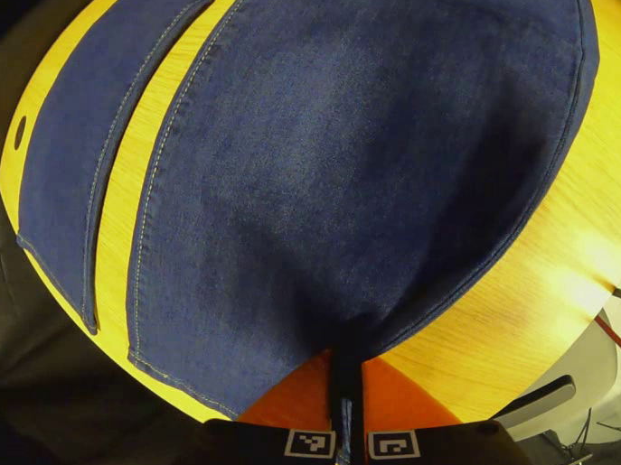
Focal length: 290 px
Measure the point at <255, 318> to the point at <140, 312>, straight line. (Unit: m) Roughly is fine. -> About 0.10 meters, straight-line.
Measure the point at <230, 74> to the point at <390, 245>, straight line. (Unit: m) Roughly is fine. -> About 0.12 meters, straight-line.
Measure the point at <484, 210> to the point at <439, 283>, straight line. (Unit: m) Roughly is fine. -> About 0.04 meters, straight-line.
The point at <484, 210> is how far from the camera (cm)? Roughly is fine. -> That's 10 centimeters.
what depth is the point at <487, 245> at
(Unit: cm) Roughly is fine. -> Around 10 centimeters.
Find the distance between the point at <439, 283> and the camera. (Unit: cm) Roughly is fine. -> Looks like 11 centimeters.
